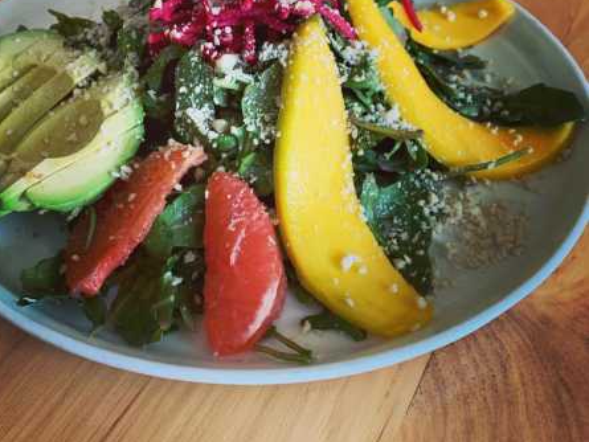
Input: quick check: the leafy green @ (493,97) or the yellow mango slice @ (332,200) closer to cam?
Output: the yellow mango slice
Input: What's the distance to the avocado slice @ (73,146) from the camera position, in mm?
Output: 417 mm
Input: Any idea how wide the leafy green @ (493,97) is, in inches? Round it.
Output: 1 in
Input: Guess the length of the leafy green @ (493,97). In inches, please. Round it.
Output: 3 in
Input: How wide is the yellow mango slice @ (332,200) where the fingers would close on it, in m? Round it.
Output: 0.03 m
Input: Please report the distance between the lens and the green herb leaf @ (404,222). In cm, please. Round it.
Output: 43 cm
